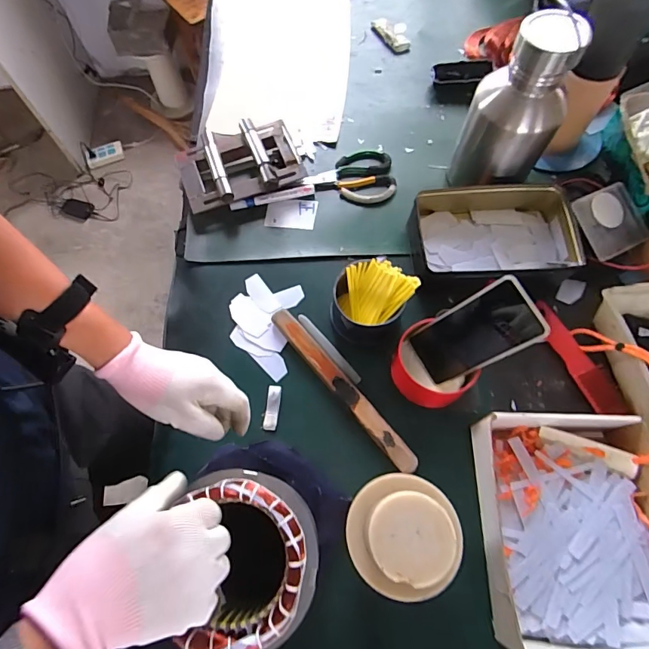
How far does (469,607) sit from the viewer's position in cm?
50.6

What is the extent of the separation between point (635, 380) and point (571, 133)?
421mm

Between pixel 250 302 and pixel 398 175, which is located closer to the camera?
pixel 250 302

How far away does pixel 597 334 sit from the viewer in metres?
0.614

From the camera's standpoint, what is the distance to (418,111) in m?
0.818

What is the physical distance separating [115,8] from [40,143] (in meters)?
0.644

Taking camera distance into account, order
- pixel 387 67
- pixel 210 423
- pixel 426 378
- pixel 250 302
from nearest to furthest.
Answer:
1. pixel 210 423
2. pixel 426 378
3. pixel 250 302
4. pixel 387 67

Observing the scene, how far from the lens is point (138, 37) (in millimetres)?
1530

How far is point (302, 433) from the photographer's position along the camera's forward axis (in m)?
0.576

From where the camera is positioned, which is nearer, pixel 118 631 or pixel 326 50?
pixel 118 631

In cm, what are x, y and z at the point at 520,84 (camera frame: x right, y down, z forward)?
(25.4, -31.3, 58.2)

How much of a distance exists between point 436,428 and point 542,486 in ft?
0.437

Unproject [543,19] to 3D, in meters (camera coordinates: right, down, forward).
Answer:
(0.262, -0.367, 0.540)

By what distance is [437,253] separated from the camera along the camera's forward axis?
665 mm

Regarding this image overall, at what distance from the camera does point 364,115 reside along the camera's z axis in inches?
31.90

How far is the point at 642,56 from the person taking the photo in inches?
32.35

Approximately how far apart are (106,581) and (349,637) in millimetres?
339

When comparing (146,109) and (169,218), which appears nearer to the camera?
(169,218)

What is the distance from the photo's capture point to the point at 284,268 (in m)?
0.677

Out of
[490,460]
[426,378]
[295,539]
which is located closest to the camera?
[295,539]

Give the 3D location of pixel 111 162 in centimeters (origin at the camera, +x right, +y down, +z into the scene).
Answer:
(-91.7, -69.3, 178.0)

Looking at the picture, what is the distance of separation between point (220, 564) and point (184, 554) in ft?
0.150

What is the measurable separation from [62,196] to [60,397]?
5.158 feet
